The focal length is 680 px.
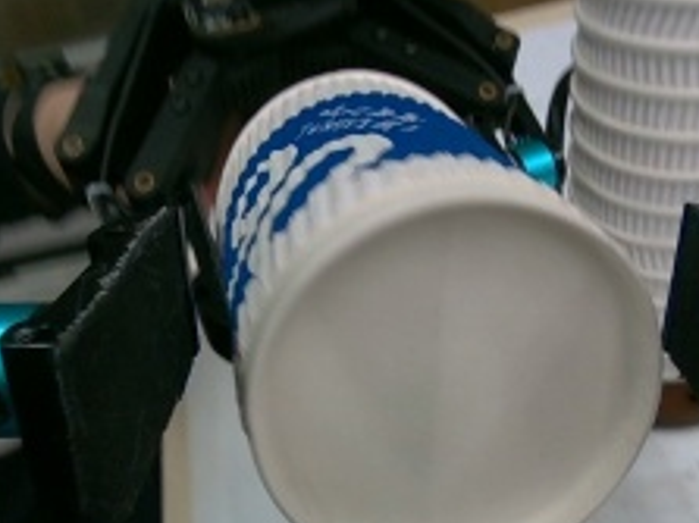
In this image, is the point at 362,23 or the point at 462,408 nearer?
the point at 462,408

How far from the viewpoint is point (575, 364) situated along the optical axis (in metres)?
0.086

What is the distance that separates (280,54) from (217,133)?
29 mm

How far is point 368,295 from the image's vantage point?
7.8cm

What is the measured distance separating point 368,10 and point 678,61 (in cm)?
9.4

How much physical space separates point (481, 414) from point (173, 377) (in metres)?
0.042

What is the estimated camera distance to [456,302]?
0.263 feet

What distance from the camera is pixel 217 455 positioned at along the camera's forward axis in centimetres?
30.8

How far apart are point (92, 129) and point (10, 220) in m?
0.185

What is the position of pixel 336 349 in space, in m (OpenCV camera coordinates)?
(-0.001, 0.010, 0.079)

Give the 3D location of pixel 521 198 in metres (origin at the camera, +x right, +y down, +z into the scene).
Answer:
(0.020, -0.007, 0.077)

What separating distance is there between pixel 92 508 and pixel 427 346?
4.1 centimetres

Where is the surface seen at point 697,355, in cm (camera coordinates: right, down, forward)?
(5.0, 1.4, 9.6)

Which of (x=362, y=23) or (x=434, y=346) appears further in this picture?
(x=362, y=23)

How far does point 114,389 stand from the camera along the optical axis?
0.079 m

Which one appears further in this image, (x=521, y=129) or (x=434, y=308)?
(x=521, y=129)

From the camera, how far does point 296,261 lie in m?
0.076

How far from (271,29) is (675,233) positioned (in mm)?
152

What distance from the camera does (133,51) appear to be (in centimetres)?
18.7

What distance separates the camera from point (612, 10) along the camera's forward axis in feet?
0.678

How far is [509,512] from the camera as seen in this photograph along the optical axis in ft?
0.309
